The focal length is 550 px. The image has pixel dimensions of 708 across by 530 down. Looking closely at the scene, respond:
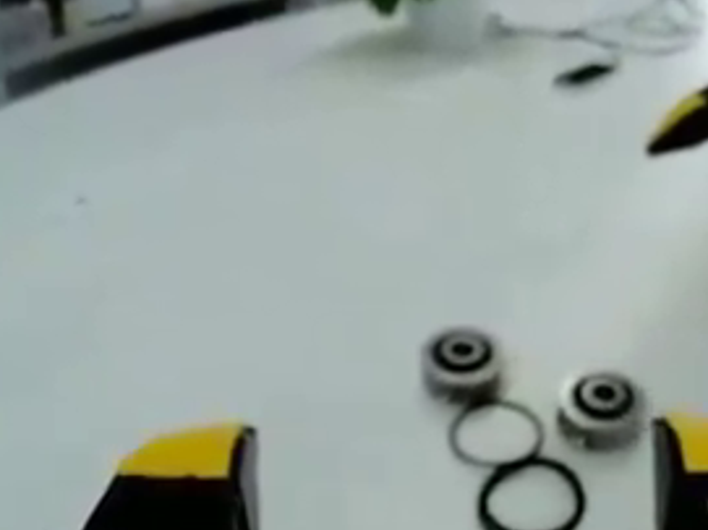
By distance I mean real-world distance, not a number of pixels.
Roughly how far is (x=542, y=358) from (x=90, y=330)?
0.938 feet

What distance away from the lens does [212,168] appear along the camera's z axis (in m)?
0.545

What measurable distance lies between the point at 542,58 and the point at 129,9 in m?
1.979

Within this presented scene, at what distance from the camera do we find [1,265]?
424mm

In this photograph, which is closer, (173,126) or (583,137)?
(583,137)

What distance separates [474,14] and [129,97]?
22.87 inches

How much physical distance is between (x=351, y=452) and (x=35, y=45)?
2287mm

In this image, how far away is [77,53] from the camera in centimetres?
225.3

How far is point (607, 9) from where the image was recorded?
112.1cm

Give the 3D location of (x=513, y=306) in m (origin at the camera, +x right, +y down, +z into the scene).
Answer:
(0.095, 0.027, 0.328)

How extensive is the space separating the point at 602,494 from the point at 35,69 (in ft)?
8.767

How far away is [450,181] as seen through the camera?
0.470 meters

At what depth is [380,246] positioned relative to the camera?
399 mm

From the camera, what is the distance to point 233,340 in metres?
0.332

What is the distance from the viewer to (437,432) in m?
0.261

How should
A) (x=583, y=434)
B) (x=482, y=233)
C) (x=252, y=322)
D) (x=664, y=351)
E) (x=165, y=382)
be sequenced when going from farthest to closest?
(x=482, y=233) > (x=252, y=322) > (x=165, y=382) > (x=664, y=351) > (x=583, y=434)

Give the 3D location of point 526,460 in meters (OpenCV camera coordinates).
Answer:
(0.075, 0.092, 0.236)

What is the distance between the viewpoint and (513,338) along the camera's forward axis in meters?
0.307

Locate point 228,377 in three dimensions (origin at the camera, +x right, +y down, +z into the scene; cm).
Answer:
(-7.2, 6.4, 30.7)

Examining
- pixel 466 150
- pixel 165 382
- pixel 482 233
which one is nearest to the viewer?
pixel 165 382

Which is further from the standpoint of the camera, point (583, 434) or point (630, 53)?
point (630, 53)

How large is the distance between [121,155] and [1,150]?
258 millimetres

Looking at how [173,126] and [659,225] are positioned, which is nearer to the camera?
[659,225]
